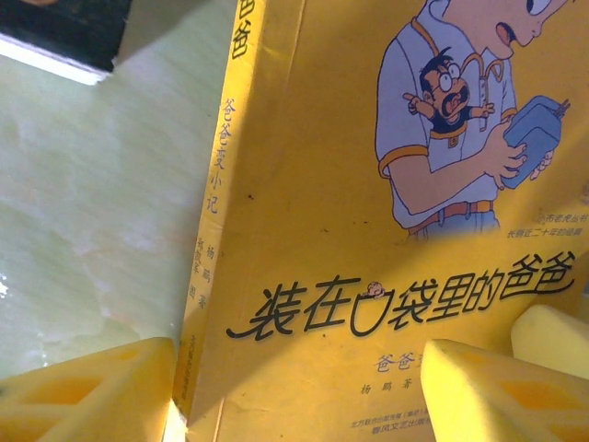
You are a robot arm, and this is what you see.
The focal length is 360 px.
* **the spot at [362, 235] depth from viewpoint (mm):** 89
* **viewer distance to the spot at [282, 422] (mm):** 99
* **camera-to-spot at [213, 225] distance (mm):** 77
* **the spot at [217, 25] depth estimate (mm):** 78
